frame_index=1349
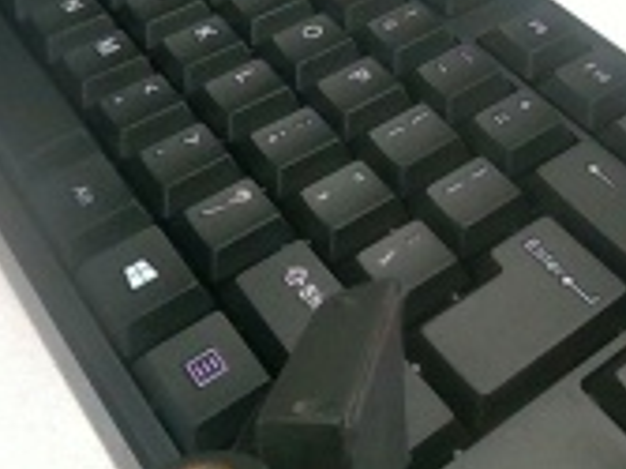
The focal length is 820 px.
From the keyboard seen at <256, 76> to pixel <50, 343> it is 0.07 m.
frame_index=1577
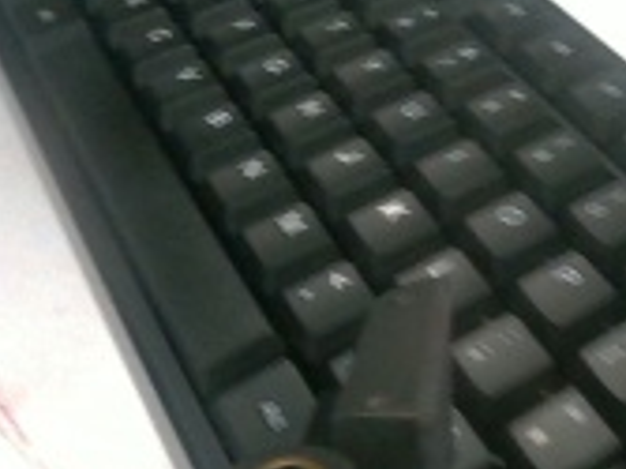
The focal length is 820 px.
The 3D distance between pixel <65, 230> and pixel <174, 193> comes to 0.04 m.
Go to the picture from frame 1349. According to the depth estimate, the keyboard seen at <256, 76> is 0.18 m from the camera.
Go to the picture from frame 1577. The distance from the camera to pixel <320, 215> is 0.18 m.
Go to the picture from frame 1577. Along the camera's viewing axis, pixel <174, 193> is 0.18 m out.
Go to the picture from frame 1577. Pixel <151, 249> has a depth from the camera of 0.18 m.
